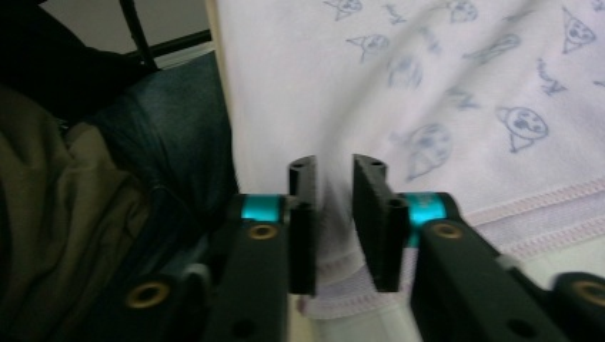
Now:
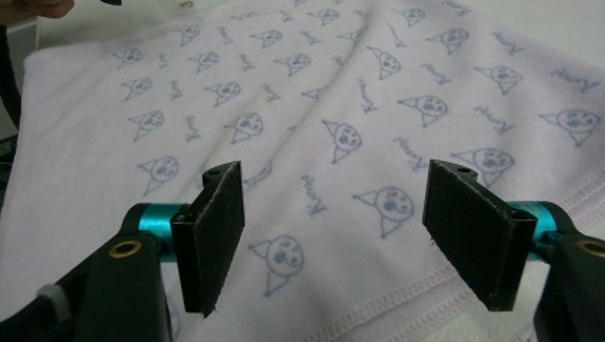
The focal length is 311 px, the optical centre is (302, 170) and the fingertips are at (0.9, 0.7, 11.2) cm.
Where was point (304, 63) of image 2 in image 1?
out of view
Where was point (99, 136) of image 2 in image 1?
[298, 15]
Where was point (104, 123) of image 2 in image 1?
[301, 5]
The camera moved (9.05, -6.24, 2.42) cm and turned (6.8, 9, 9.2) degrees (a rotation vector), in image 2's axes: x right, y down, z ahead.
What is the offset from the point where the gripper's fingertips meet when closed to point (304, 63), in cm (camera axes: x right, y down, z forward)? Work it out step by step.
Match in image 1: out of view, so can't triangulate
Depth ≈ 25.0 cm
Right of the camera = (x − centre x) × depth / focal length = (304 − 302) × 25.0 / 311 = 0.2 cm
Down from the camera = (y − centre y) × depth / focal length = (63 − 170) × 25.0 / 311 = -8.6 cm
Offset = (right, down, depth) − fingertips = (0.2, -8.6, 25.0) − (0.9, 0.7, 11.2) = (-0.7, -9.3, 13.8) cm
Would closing now pinch that exact spot? no
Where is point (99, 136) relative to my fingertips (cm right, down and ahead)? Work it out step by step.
Match in image 1: (298, 15)
Lens distortion: small
Corrected for the turn = (298, 15) rotated by (-6.8, -9, -9.2) degrees = (229, 62)
Parallax in x = 229 − 99 = 130 px
Pixels from centre = 229 − 302 = -73 px
Depth = (focal length × move right − pixels from centre × move ahead) / parallax = (311 × 9.05 − (-73) × 2.42) / 130 = (2814.55 − (-176.66)) / 130 = 2991.21 / 130 = 23.0 cm
Right of the camera = (x − centre x) × depth / focal length = (99 − 302) × 23.0 / 311 = -15.0 cm
Down from the camera = (y − centre y) × depth / focal length = (136 − 170) × 23.0 / 311 = -2.5 cm
Offset = (right, down, depth) − fingertips = (-15.0, -2.5, 23.0) − (0.9, 0.7, 11.2) = (-15.9, -3.2, 11.8) cm
Would closing now pinch that exact spot? no
